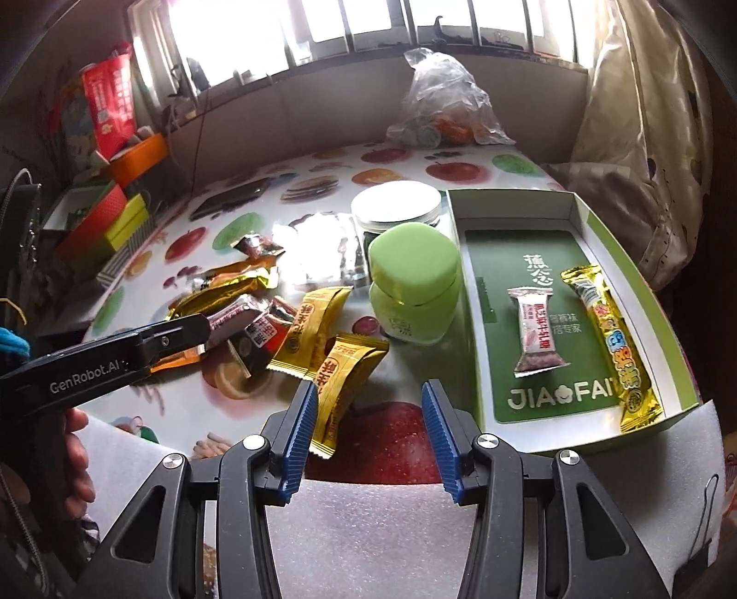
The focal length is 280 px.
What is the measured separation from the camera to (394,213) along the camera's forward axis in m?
0.191

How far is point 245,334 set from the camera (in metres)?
0.193

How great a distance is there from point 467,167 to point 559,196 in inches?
7.24

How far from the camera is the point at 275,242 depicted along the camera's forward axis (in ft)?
1.022

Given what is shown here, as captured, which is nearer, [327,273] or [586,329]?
[586,329]

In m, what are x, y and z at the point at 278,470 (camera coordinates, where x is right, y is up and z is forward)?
(-0.026, -0.045, 0.070)

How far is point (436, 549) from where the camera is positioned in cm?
9.9

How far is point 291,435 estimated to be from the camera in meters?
0.083

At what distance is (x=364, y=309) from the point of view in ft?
0.712

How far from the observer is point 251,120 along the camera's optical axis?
51.9 cm

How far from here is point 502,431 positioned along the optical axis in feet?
0.439

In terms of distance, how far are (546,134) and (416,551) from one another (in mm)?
785

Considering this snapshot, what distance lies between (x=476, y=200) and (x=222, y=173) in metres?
0.637

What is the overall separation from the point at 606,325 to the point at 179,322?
0.858 feet

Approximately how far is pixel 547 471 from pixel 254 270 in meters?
0.263

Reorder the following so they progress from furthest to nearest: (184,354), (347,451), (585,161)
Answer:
1. (585,161)
2. (184,354)
3. (347,451)

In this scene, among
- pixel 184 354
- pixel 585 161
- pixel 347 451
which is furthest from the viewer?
pixel 585 161

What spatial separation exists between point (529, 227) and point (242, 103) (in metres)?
0.666

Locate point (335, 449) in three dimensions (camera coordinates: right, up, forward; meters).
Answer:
(-0.019, -0.079, 0.151)

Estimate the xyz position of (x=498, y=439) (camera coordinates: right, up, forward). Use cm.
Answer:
(4.1, -3.9, 7.6)

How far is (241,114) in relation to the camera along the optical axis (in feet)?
1.655

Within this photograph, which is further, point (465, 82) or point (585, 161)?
point (585, 161)

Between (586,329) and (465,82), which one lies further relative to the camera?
(465,82)
